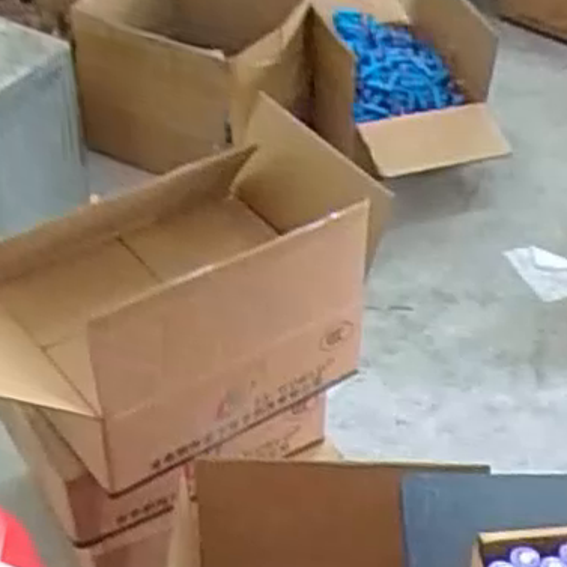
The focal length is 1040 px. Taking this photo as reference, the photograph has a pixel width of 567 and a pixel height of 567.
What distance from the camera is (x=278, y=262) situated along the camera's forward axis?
1062 mm

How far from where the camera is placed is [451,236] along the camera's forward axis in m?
1.821

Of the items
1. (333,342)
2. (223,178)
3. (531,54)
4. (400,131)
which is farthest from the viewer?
(531,54)

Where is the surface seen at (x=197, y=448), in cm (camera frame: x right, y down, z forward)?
(-9.3, 18.0, 113.1)

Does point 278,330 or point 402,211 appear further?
point 402,211

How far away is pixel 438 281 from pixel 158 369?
0.781 m

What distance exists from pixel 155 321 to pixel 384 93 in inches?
40.31

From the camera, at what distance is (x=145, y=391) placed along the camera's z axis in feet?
3.412

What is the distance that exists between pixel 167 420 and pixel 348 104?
91.1cm

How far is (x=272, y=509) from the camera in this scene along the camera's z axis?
1170 mm

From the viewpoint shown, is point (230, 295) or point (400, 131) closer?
point (230, 295)

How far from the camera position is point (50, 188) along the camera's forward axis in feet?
5.765

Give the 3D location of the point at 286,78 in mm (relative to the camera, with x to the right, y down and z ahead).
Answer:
(7, -351, 1826)

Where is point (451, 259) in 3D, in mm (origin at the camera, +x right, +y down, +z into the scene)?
(286, -41, 1754)

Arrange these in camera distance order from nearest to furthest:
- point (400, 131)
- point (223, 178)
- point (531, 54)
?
point (223, 178) < point (400, 131) < point (531, 54)

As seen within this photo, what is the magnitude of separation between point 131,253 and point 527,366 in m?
0.681

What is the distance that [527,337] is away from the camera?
1.635m

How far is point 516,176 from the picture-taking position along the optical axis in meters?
1.928

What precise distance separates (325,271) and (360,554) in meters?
0.326

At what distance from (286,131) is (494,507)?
2.424ft

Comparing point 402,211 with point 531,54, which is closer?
point 402,211

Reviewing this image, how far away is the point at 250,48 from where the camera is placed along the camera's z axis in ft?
5.616

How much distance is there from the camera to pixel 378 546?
1.144 meters
